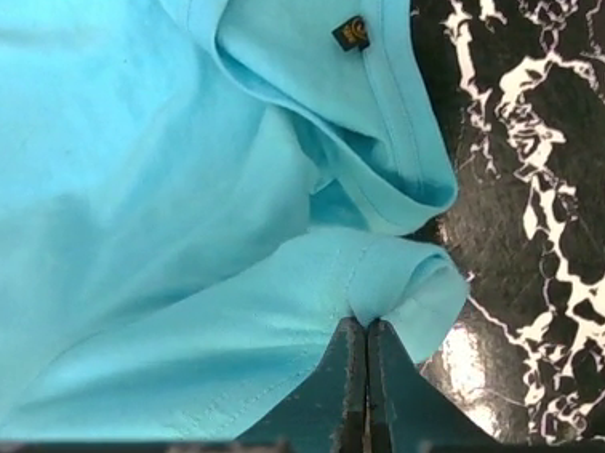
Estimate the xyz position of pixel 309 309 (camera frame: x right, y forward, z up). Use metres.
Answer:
(0.002, 0.166, -0.022)

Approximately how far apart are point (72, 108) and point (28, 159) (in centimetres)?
3.3

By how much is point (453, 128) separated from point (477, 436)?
0.770 ft

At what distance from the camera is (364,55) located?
11.27 inches

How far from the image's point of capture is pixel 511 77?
0.288 m

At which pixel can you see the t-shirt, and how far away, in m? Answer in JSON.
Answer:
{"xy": [66, 104], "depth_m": 0.312}

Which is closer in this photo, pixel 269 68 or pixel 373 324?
pixel 373 324

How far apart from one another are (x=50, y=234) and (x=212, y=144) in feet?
0.292

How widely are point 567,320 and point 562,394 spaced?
0.039 meters

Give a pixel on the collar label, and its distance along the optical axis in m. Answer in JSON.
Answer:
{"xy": [354, 32], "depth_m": 0.282}

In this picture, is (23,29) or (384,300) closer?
(384,300)

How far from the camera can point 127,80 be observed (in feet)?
1.008

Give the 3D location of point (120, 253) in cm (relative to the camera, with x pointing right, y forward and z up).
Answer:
(-8.5, 30.7, -1.3)

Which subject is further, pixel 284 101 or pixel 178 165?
pixel 178 165

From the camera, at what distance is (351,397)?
9.5 cm

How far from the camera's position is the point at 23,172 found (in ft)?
1.042

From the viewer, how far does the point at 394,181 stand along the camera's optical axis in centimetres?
28.8

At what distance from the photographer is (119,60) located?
30.6cm

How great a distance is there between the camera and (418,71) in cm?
28.3
